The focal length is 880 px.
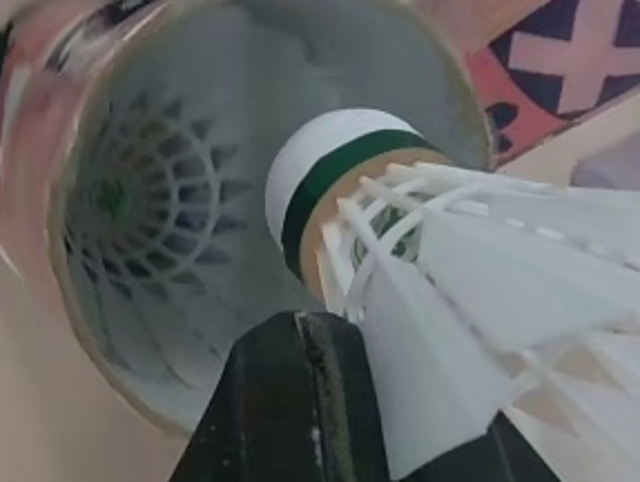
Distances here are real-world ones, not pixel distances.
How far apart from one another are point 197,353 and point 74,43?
2.05 inches

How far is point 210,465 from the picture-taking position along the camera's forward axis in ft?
0.216

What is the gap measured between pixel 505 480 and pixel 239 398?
0.069 feet

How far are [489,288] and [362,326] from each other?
0.013 m

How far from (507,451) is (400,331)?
0.044 ft

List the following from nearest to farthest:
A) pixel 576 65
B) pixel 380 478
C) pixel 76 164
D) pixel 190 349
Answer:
pixel 380 478 < pixel 76 164 < pixel 190 349 < pixel 576 65

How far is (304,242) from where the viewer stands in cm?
11.1

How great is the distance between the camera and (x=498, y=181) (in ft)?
0.296

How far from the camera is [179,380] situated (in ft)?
0.439

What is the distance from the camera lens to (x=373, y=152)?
107 mm

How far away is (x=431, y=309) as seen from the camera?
0.249 ft

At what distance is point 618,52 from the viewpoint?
25.7 cm

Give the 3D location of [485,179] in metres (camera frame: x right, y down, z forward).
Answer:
(0.017, -0.006, 0.092)

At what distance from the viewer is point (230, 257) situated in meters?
0.143

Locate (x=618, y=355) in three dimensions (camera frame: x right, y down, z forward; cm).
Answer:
(2.5, 1.0, 7.5)

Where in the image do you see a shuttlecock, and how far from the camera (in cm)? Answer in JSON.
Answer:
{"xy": [592, 320], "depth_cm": 7.3}

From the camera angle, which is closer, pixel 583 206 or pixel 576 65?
pixel 583 206

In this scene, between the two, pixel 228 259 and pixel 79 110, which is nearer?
pixel 79 110
